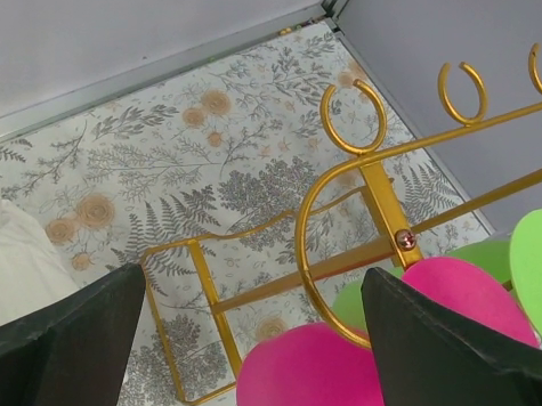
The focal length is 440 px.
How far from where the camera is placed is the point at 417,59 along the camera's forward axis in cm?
71.5

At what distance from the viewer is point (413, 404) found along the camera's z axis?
0.318 feet

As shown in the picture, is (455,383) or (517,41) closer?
(455,383)

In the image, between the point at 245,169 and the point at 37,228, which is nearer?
the point at 37,228

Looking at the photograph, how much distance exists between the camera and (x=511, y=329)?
0.186m

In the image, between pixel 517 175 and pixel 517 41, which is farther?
pixel 517 175

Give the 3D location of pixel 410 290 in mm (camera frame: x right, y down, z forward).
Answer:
(37, 23, 117)

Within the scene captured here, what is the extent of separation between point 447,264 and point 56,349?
0.159 meters

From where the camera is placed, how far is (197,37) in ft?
2.011

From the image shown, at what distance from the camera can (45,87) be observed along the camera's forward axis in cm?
49.6

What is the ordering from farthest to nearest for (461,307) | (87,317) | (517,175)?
(517,175), (461,307), (87,317)

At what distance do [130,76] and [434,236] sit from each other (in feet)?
1.529

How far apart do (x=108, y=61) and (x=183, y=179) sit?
17.0cm

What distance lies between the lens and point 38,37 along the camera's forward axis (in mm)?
426

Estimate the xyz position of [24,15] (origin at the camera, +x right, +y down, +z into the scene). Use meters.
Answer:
(-0.221, -0.169, 0.393)

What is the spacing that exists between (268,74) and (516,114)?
433mm

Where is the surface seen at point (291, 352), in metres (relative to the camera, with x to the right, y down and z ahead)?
(0.012, 0.087, 0.254)

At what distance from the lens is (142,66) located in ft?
1.884

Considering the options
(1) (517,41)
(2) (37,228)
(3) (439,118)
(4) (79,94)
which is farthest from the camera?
(3) (439,118)

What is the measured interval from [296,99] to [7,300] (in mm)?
441

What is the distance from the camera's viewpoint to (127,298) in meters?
0.128

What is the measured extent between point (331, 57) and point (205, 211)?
1.115 feet

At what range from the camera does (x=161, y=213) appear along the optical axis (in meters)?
0.502
